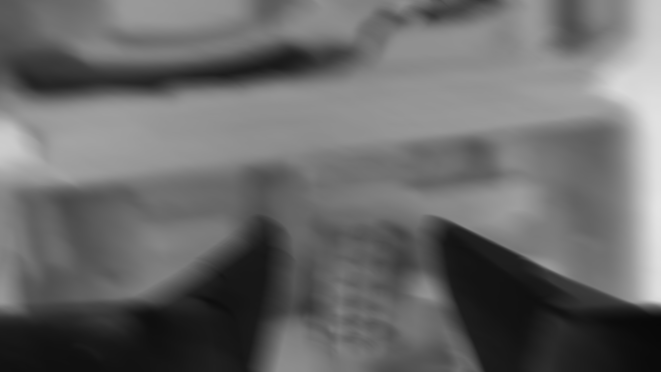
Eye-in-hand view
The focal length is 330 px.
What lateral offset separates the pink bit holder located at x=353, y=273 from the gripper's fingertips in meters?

Left by 0.003 m.

